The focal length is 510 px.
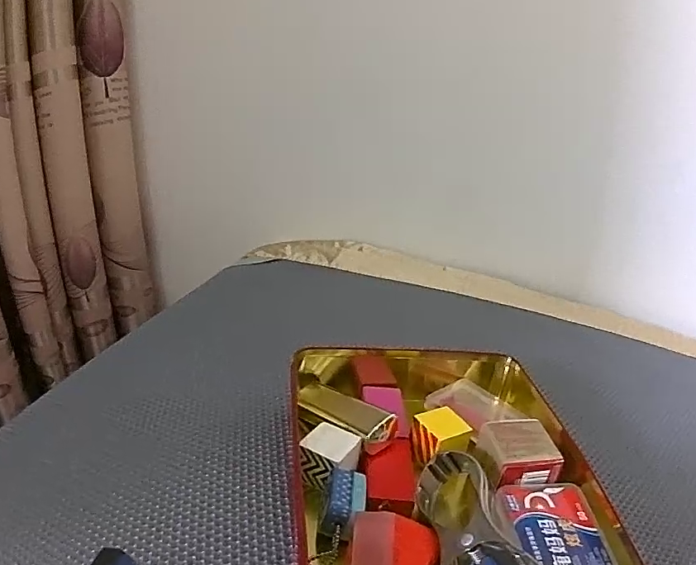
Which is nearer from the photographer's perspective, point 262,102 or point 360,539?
point 360,539

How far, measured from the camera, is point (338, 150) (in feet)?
2.307

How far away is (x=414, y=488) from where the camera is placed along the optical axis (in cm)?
29.4

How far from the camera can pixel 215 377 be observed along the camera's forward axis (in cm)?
43.2

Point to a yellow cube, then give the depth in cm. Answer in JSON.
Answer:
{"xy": [444, 427], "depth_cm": 33.2}

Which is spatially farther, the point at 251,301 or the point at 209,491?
the point at 251,301

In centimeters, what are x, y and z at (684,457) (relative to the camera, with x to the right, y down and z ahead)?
(30.4, 13.2, 36.1)

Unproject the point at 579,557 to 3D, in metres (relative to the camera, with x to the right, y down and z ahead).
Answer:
(0.129, 0.138, 0.223)

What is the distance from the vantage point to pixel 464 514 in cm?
25.9

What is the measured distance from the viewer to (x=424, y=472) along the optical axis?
0.989 feet

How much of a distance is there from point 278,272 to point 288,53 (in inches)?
12.52

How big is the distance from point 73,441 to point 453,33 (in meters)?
0.616

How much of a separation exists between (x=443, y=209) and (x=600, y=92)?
27.1 cm

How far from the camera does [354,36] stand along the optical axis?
2.078 feet

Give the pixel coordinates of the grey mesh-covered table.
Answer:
[165,470]

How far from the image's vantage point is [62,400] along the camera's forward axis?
15.29 inches

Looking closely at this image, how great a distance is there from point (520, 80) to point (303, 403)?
487 mm

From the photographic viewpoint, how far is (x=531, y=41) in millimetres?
557

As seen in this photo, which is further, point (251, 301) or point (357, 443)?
point (251, 301)
